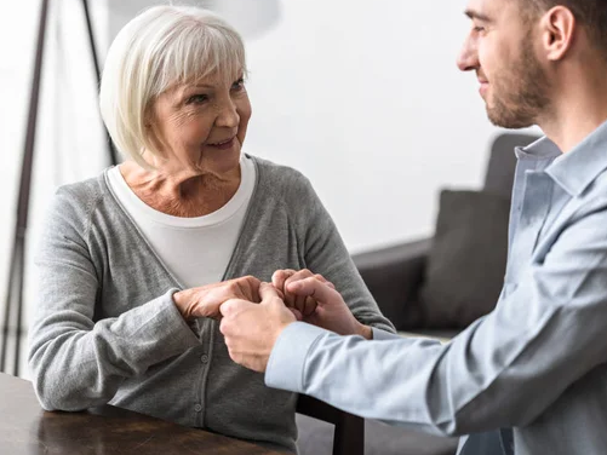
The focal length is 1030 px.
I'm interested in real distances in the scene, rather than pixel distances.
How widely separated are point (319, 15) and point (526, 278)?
10.2ft

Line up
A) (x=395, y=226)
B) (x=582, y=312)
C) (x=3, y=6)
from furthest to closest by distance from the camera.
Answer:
(x=395, y=226) → (x=3, y=6) → (x=582, y=312)

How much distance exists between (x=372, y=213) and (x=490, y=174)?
0.84 metres

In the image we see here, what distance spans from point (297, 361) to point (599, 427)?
0.40 metres

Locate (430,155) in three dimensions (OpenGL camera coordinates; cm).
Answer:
(50, 29, -410)

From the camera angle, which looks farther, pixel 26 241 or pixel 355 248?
pixel 355 248

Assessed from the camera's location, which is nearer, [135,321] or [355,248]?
[135,321]

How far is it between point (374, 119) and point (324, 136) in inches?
10.4

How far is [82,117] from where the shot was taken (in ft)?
12.6

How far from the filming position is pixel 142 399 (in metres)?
1.79

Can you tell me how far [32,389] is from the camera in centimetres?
170

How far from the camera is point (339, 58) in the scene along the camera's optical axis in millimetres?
4254

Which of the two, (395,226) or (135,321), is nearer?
(135,321)

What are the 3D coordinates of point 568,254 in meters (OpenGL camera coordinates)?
(0.32, -0.03, -1.26)

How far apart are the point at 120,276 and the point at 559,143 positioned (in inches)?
31.9

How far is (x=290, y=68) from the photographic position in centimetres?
440

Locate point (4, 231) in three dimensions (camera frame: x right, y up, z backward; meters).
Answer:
(-1.01, -0.01, -3.47)

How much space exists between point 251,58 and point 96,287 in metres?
2.84

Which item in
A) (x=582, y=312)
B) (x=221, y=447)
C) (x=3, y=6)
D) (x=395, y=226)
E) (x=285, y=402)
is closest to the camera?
(x=582, y=312)

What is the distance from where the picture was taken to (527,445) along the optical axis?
137 centimetres

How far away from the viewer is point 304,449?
8.65ft

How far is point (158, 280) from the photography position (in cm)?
183

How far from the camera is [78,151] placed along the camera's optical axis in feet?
12.5
